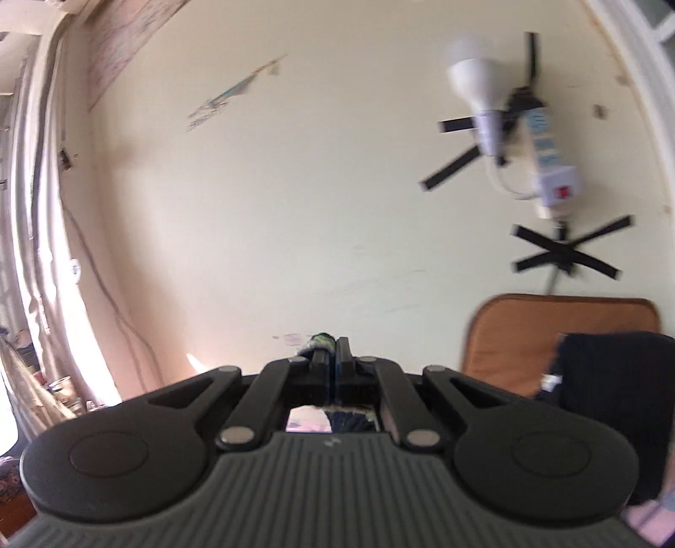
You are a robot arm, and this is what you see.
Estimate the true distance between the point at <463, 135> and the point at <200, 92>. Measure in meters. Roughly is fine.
0.48 m
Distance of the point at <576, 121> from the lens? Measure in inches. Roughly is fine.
13 in
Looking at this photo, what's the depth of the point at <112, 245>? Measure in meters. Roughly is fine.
0.69 m
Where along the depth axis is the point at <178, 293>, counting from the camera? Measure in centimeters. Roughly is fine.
63 cm
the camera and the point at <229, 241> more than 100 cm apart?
no
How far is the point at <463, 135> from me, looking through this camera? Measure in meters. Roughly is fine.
0.39 m
